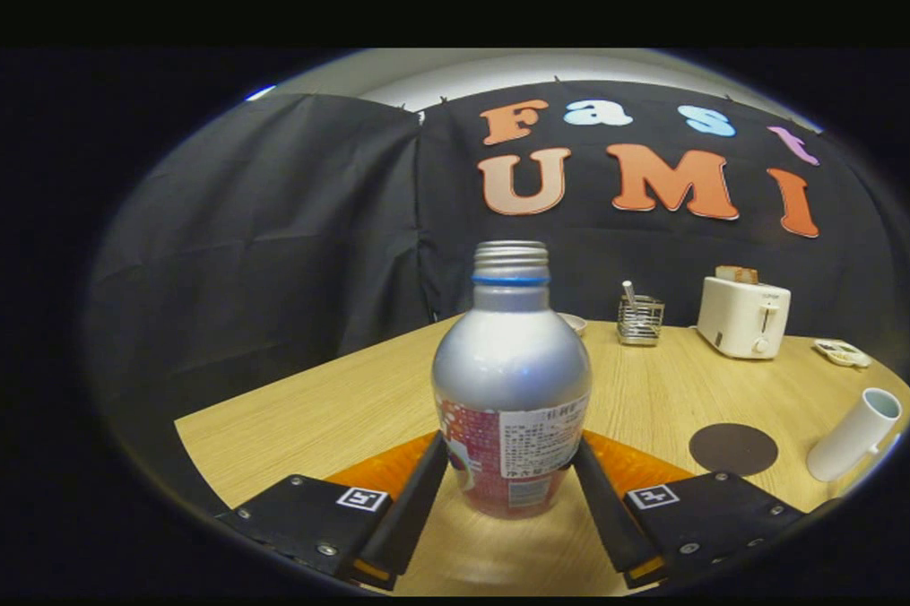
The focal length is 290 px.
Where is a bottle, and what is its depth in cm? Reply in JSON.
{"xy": [510, 385], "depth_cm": 10.2}
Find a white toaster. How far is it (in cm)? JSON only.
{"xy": [743, 316], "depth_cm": 37.2}
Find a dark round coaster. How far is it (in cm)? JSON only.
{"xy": [733, 449], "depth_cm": 18.5}
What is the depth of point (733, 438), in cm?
20.1
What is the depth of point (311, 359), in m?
0.766
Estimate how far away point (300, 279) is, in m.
0.695
